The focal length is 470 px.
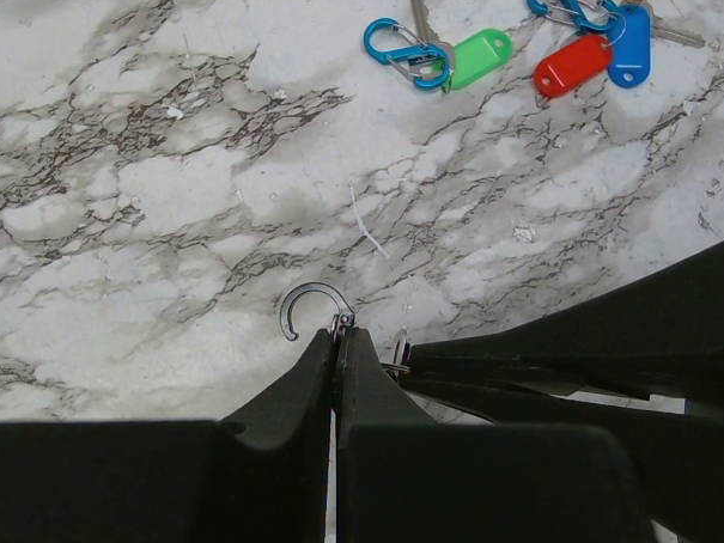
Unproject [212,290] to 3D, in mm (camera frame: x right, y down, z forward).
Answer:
(-73, 9, 230)

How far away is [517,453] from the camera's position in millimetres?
32

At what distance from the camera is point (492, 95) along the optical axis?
0.835 ft

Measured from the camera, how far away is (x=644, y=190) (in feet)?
0.82

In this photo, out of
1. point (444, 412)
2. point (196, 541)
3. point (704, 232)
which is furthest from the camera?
point (704, 232)

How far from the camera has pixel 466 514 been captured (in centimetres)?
3.0

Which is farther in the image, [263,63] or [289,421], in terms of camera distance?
[263,63]

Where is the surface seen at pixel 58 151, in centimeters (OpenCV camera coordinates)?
(-15.5, -6.1, 23.8)

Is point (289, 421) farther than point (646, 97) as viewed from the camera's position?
No

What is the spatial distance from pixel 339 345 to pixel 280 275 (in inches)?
4.44

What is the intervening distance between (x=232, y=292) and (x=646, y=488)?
0.19m

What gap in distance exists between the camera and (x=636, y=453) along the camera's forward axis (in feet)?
0.25

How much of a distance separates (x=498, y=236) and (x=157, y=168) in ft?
0.58

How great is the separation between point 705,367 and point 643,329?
0.040 feet

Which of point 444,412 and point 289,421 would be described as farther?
point 444,412

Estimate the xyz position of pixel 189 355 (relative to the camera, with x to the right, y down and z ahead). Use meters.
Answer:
(-0.083, 0.041, 0.224)

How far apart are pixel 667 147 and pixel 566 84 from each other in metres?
0.07

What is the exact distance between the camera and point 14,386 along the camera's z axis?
21.8 centimetres

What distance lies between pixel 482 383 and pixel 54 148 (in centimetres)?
24.0

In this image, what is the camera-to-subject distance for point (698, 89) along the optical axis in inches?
10.28

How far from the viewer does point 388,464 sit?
3.2 centimetres

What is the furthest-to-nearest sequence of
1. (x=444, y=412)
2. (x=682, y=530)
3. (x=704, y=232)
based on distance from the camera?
1. (x=704, y=232)
2. (x=444, y=412)
3. (x=682, y=530)

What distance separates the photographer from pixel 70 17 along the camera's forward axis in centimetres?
25.1
